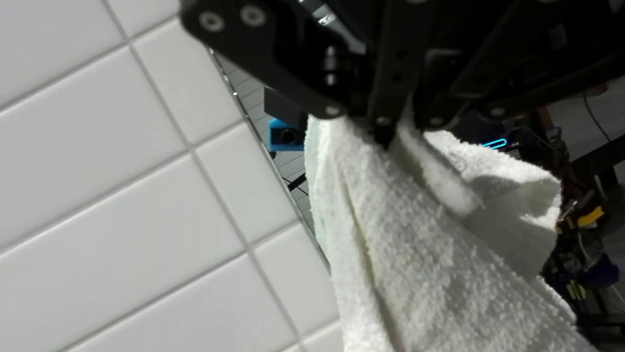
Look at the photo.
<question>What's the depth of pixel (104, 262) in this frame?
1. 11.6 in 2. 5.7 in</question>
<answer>1</answer>
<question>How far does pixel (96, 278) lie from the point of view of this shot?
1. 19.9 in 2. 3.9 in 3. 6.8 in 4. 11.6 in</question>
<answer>4</answer>
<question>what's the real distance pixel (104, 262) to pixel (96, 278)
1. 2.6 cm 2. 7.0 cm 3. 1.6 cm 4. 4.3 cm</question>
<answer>3</answer>
